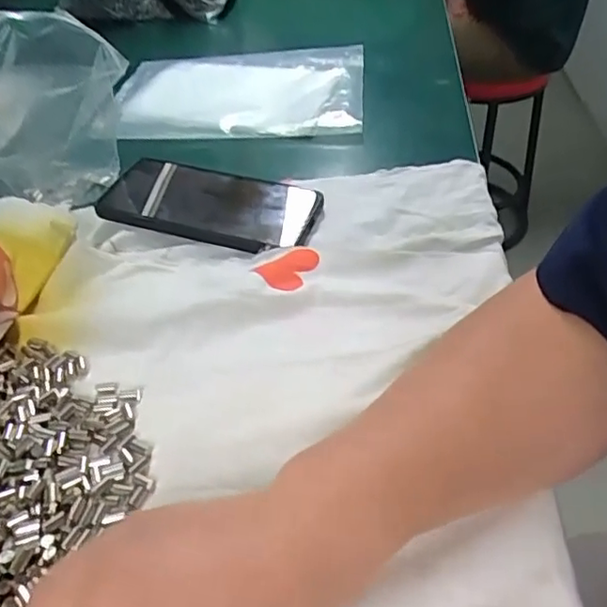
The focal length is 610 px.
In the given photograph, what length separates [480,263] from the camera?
41.5 cm

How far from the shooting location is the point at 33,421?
0.326 meters

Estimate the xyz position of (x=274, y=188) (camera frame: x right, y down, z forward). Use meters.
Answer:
(-0.022, -0.089, 0.472)

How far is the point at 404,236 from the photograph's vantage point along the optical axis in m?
0.439

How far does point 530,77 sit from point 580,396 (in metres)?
1.194

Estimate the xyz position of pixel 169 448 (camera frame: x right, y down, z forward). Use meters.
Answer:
(-0.070, 0.076, 0.319)

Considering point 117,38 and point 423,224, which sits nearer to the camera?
point 423,224

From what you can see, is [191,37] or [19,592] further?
[191,37]

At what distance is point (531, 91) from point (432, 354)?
124.4 cm

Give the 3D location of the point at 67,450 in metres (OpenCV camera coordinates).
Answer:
(-0.121, 0.075, 0.313)

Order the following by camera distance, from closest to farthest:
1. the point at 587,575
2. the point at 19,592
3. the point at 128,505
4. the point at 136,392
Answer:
the point at 19,592, the point at 128,505, the point at 136,392, the point at 587,575

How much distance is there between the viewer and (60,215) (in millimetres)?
435

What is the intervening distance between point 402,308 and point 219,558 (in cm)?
21.6

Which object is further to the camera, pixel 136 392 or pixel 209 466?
pixel 136 392

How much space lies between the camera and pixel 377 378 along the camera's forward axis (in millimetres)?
346

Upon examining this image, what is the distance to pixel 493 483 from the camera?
251 mm

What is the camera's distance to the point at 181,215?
45.3cm

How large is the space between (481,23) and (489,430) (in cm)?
109.4

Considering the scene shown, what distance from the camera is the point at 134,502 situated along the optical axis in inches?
11.55

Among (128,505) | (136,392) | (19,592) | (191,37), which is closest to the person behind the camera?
(19,592)

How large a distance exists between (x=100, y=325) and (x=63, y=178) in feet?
0.620

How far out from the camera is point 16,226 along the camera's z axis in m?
0.409

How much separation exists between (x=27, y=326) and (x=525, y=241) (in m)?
1.456
